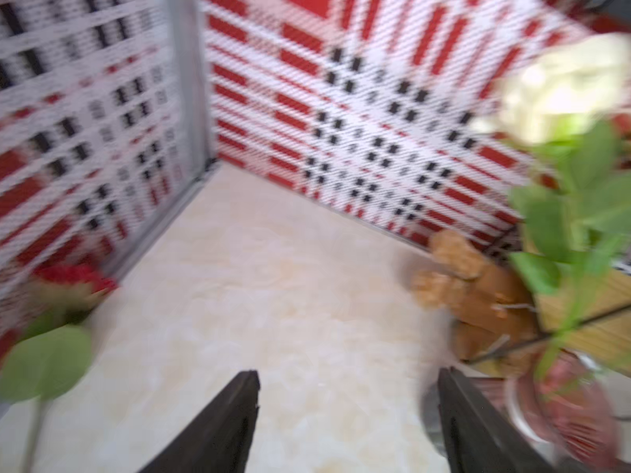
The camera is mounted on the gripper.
How deep is the plush toy at <486, 298> relative to the fingertips, in the gripper's pointing direction? I need it in mm.
Answer: ~304 millimetres
how far left-right is the plush toy at <486, 298> relative to the hand
I need it in mm.
Answer: right: 243 millimetres
